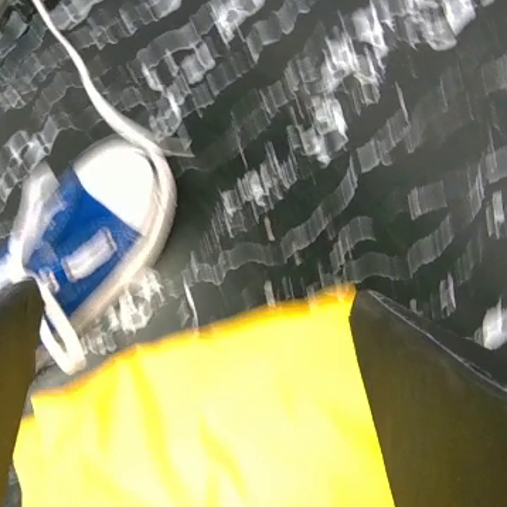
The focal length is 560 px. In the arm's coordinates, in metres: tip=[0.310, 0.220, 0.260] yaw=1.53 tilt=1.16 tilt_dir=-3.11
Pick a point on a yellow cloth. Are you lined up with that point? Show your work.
Yellow cloth: pixel (221, 443)
Where the gripper would land if it went straight down: (253, 355)
Gap right in the picture ~ -0.023 m
Gap up in the picture ~ -0.055 m
Picture right, in the arm's axes = (cos(yaw), sin(yaw)) = (cos(1.53), sin(1.53)) = (0.041, 0.999)
Picture up, in the arm's axes = (-sin(yaw), cos(yaw)) = (-0.999, 0.041)
Move = gap right * picture right + gap up * picture up = -0.023 * (0.041, 0.999) + (-0.055) * (-0.999, 0.041) = (0.054, -0.025) m
Goal = tip + move = (0.310, 0.220) + (0.054, -0.025) = (0.364, 0.195) m
Length of the move = sqrt(0.054**2 + (-0.025)**2) = 0.060 m
Lined up (within 0.02 m)? 0.060 >= 0.02, so no
